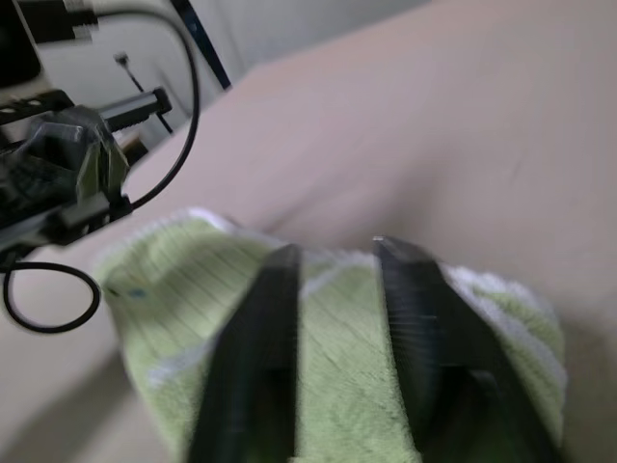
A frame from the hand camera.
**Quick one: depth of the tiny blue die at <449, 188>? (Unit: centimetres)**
no tiny blue die visible

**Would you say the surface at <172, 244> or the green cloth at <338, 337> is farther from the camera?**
the surface at <172, 244>

